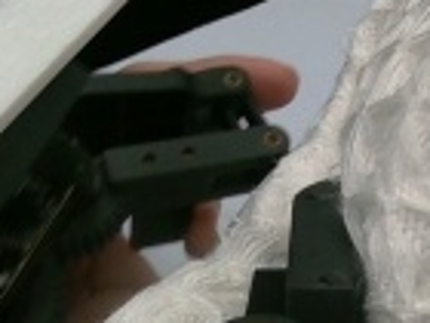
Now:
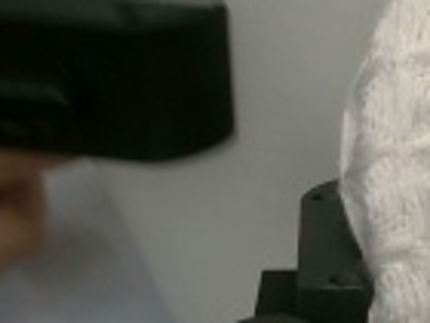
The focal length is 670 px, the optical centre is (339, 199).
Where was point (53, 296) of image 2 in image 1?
out of view
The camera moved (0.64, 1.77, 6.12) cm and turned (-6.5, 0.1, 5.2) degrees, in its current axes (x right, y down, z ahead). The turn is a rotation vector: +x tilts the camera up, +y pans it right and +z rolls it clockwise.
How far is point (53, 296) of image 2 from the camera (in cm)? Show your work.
Match in image 1: out of view, so can't triangulate
Estimated depth: about 22.1 cm
